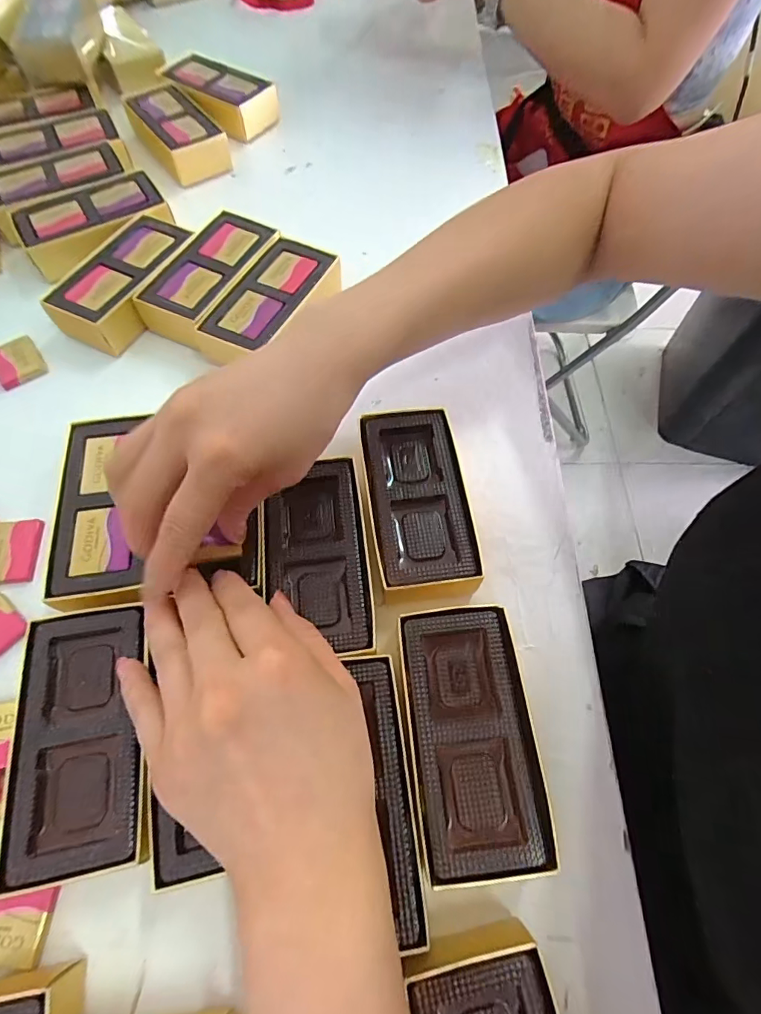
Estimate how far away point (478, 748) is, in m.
0.219
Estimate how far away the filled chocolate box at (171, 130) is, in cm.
45.7
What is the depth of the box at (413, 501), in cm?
29.1
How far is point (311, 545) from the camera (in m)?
0.259
